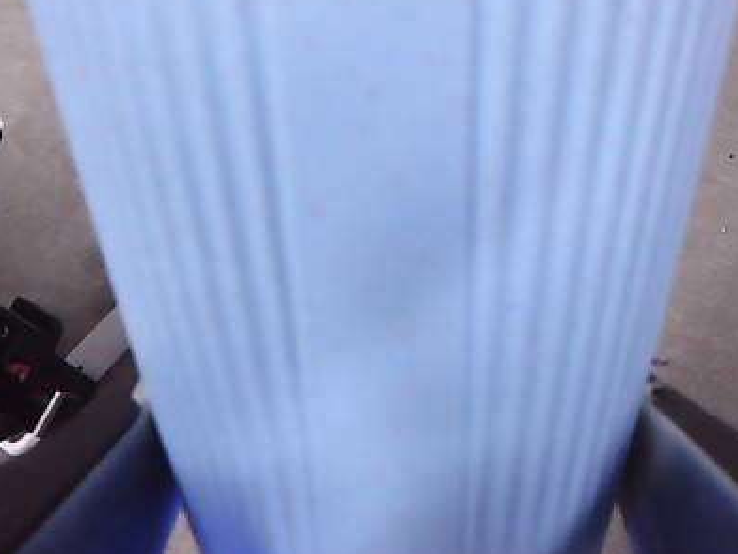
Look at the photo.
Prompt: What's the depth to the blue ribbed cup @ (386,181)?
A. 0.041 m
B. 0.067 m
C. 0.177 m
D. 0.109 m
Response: B

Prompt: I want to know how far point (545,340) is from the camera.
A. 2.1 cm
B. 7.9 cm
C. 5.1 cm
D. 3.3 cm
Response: B

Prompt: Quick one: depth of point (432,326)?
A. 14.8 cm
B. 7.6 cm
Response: B

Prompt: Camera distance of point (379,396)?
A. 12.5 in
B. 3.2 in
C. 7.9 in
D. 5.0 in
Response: B

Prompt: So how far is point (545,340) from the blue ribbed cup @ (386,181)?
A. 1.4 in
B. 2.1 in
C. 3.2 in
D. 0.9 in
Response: D

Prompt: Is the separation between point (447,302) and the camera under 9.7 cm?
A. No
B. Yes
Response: B

